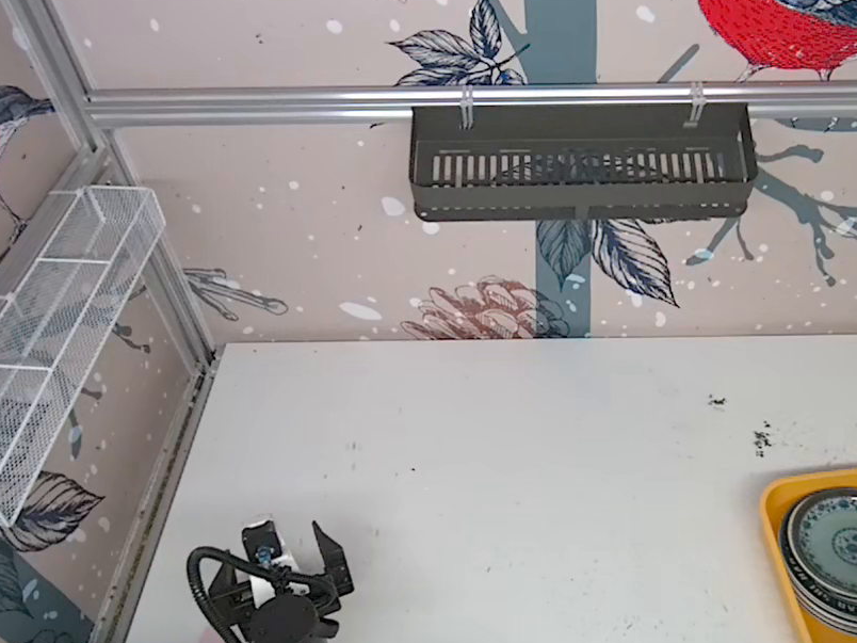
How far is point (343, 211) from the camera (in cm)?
108.3
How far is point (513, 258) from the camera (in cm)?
115.9
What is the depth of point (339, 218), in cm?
108.6
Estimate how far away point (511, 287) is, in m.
1.20
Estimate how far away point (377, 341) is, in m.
1.26
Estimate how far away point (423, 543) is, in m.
1.00
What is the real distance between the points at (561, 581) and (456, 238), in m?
0.51
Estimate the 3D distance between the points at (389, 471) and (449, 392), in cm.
16.8
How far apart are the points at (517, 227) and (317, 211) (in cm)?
28.2
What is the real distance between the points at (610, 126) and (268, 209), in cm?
48.8
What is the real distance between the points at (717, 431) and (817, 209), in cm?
34.3
